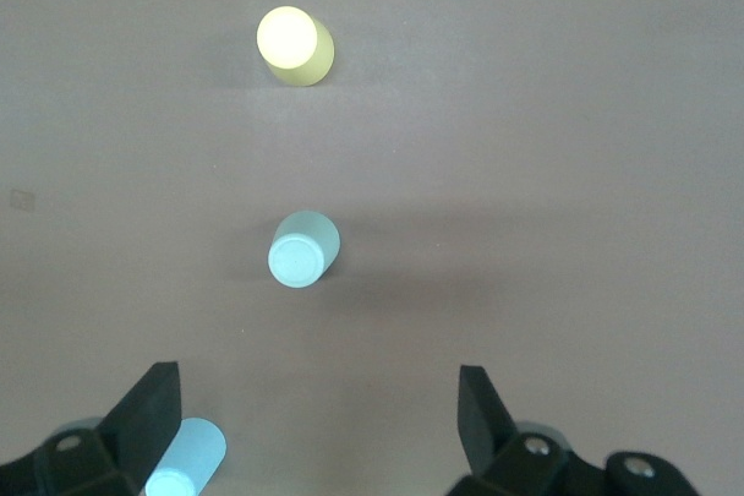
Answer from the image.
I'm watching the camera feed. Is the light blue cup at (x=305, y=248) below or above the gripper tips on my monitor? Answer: Above.
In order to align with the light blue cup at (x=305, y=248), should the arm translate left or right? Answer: Left.
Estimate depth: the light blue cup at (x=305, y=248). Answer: 47.0 centimetres.
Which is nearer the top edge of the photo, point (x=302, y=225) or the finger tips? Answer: Point (x=302, y=225).
